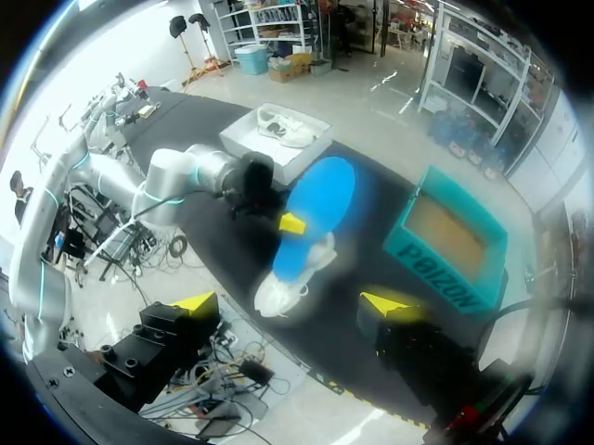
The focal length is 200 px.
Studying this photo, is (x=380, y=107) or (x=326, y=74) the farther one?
(x=326, y=74)

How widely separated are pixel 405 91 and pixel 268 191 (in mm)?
3468

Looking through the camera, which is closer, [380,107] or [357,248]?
[357,248]

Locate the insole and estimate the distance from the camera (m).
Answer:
[311, 218], 0.293 m

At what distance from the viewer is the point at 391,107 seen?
6.790 ft

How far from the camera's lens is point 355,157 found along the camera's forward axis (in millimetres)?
716

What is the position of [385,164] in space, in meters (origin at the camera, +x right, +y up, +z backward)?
(0.911, 0.579, -1.665)

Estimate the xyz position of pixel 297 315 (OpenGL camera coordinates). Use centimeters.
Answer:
(1.8, -25.2, -50.2)

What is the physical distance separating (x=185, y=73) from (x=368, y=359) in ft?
17.61

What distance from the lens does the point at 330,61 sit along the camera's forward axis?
2.57 meters

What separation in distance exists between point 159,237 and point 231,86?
290.2 centimetres

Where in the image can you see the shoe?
(289,283)

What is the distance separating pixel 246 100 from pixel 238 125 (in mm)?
2220

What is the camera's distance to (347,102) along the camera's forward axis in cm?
215.5

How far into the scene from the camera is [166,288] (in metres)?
1.35

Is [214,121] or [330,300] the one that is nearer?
[330,300]

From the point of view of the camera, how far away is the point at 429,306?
451 millimetres

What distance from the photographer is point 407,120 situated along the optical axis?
1.92 m

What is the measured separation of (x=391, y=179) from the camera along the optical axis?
65.4 cm
